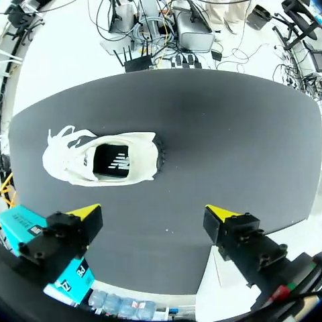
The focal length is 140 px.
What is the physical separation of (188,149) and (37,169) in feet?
1.479

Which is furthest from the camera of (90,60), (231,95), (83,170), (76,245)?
(90,60)

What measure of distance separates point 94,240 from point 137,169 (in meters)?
0.323

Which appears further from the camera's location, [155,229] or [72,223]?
[155,229]

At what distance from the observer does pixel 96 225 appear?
9.1cm

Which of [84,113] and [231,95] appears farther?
[84,113]

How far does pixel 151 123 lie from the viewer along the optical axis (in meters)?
0.266

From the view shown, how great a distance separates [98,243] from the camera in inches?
13.16

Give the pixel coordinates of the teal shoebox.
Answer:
(17, 225)

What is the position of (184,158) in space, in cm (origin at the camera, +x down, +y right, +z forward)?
(-0.4, 4.5, 27.0)

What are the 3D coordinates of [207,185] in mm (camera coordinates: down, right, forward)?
(50, 95, 273)

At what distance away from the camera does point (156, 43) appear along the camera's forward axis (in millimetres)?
748

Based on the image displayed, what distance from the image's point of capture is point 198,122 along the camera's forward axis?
0.257m

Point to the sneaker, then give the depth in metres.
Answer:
(101, 158), 0.236 metres

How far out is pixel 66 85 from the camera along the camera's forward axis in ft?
3.318

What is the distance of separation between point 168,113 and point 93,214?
8.84 inches

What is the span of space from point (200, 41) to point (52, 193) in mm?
1120

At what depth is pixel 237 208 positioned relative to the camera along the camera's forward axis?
27.3 cm

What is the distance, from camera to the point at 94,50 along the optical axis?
92.1 cm
